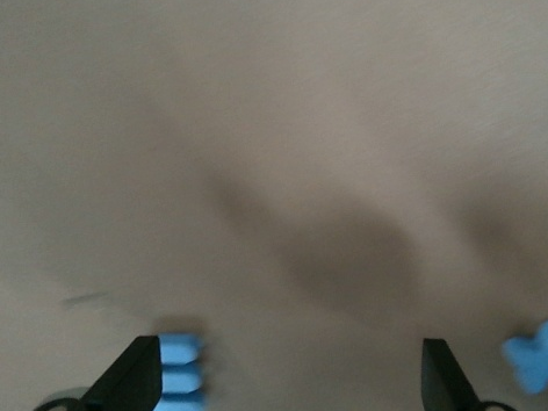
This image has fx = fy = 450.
<question>Is the small blue x-shaped letter leftward or rightward of the gripper?</question>
<answer>right</answer>
<question>how far is the small blue x-shaped letter in front of gripper along the direction its pointing</question>
<answer>0.007 meters</answer>
